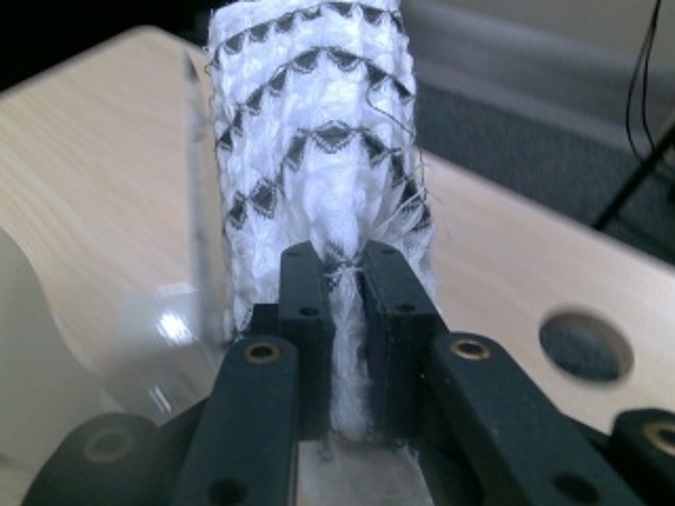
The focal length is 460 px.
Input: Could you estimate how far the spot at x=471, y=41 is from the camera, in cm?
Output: That's 148.1 cm.
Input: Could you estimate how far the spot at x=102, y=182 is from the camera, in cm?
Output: That's 36.0 cm.
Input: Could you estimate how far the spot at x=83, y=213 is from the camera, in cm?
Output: That's 33.8 cm.
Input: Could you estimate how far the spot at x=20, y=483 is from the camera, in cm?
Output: That's 10.8 cm.
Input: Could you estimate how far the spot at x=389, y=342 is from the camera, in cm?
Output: That's 7.8 cm.
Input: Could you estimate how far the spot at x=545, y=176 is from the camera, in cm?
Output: That's 130.0 cm.
